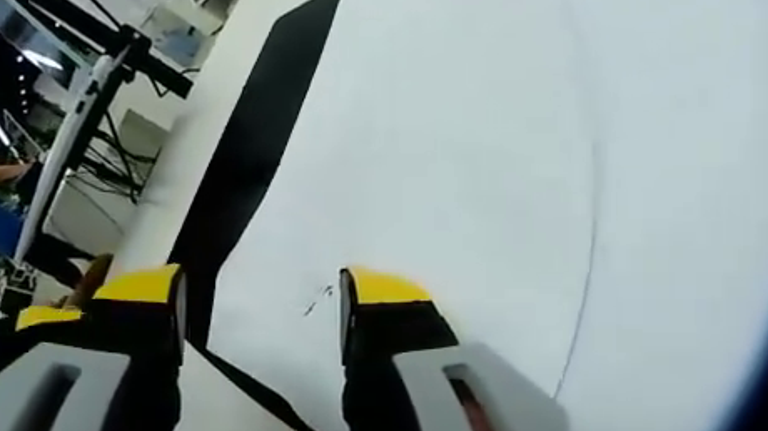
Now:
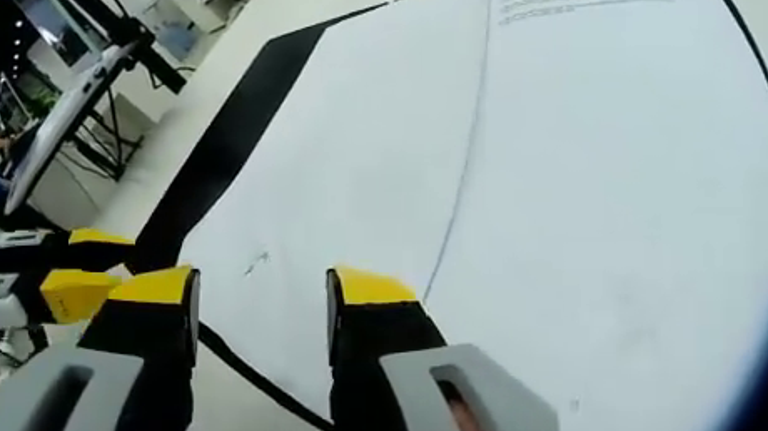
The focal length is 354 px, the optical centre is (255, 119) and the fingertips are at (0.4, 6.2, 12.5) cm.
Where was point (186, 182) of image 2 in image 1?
[214, 196]
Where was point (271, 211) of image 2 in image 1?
[324, 223]
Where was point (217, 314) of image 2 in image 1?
[277, 369]
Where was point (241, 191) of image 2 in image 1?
[279, 203]
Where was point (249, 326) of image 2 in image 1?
[320, 385]
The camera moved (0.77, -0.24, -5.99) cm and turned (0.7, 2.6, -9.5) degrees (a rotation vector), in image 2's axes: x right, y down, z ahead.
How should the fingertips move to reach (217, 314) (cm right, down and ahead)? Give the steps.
In image 1: (277, 369)
Lens distortion: too large to triangulate
Estimated depth ≈ 18.9 cm
Right of the camera ≈ -2.3 cm
Down from the camera ≈ 11.8 cm
Offset = (right, down, depth) − fingertips = (-2.3, 11.8, 18.9) − (0.4, 6.2, 12.5) = (-2.7, 5.6, 6.4) cm
Between the fingers? no
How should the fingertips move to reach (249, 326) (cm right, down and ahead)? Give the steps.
In image 1: (320, 385)
Lens distortion: too large to triangulate
Estimated depth ≈ 16.7 cm
Right of the camera ≈ -0.3 cm
Down from the camera ≈ 11.1 cm
Offset = (right, down, depth) − fingertips = (-0.3, 11.1, 16.7) − (0.4, 6.2, 12.5) = (-0.7, 4.9, 4.2) cm
Between the fingers? no
